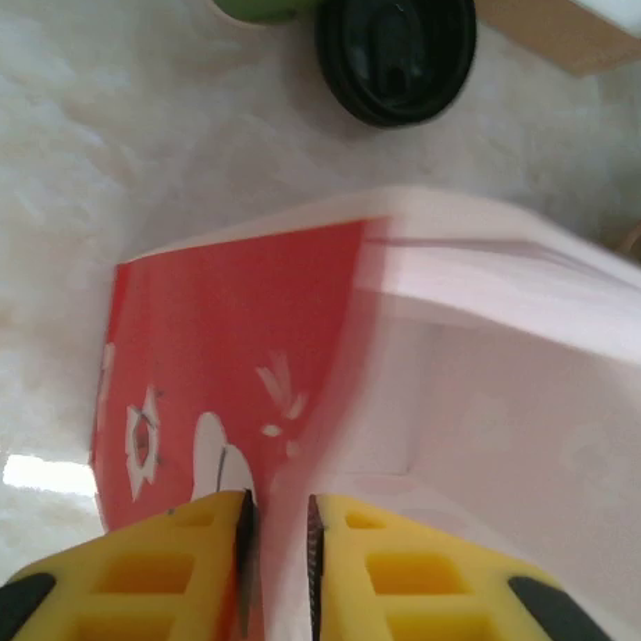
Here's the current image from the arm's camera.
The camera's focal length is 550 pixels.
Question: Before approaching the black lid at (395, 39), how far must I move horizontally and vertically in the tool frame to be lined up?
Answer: Right: 62 millimetres and up: 79 millimetres.

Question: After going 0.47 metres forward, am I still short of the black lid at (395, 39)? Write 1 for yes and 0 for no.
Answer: 0

